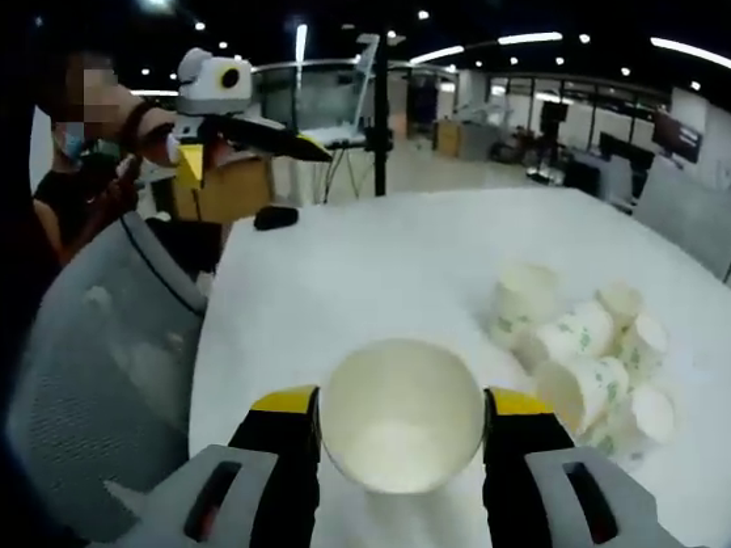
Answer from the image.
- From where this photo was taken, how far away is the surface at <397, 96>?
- 519.7 centimetres.
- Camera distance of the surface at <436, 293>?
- 35.4 centimetres.
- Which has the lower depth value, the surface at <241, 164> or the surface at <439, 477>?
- The surface at <439, 477>.
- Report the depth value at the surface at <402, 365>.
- 12.0 centimetres.
